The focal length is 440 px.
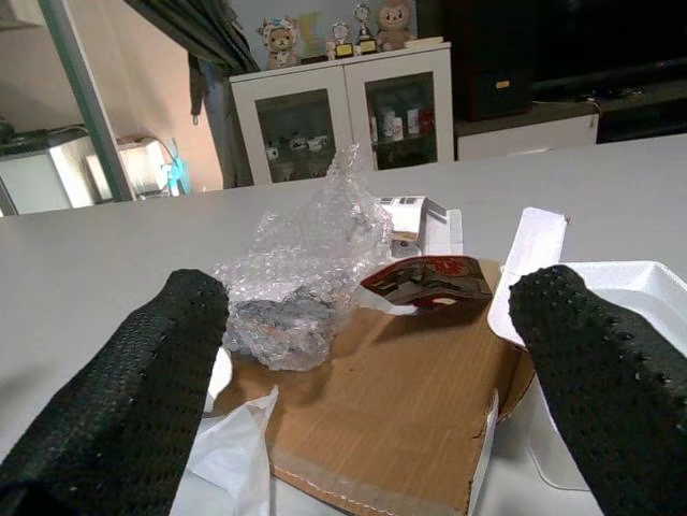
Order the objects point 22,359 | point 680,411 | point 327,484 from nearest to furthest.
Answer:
point 680,411, point 327,484, point 22,359

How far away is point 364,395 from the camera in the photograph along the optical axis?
0.241 meters

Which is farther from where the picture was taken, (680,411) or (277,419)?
(277,419)

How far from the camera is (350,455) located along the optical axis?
206 mm

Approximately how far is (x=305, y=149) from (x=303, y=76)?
0.672 feet

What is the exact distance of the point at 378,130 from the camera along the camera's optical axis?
1277 millimetres

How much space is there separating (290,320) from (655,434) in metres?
0.218

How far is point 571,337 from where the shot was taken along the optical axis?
80 mm

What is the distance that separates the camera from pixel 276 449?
213 mm

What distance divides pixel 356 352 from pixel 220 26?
1308 millimetres

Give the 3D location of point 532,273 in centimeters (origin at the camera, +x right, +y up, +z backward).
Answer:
(4.3, -0.5, -9.8)

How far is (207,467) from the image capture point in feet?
0.661

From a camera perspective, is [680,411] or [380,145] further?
[380,145]

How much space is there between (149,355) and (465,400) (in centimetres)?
18.3

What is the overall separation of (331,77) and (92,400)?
3.999 feet

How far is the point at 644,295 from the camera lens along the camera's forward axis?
0.879 ft

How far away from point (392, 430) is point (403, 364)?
5.0cm

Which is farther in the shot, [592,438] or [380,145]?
[380,145]

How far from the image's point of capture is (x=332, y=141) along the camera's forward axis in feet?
4.162

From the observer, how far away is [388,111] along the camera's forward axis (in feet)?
4.120

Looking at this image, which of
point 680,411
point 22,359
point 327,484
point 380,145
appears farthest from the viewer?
point 380,145

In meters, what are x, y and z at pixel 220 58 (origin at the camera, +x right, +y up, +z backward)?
(-0.371, 0.588, -1.333)

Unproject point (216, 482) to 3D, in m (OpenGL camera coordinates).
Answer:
(-0.056, -0.103, -0.194)
